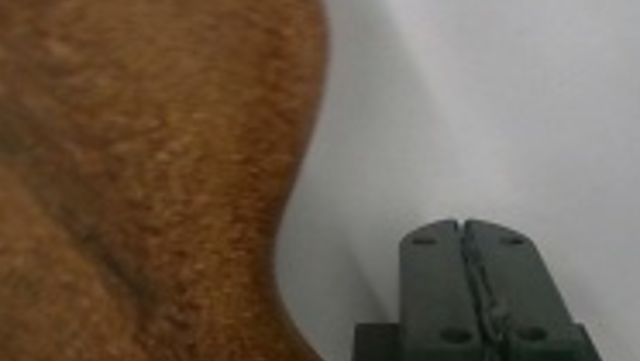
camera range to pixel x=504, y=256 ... 8.9 cm
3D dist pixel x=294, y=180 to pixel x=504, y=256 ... 3.3 cm
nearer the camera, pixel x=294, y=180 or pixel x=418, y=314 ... pixel x=418, y=314
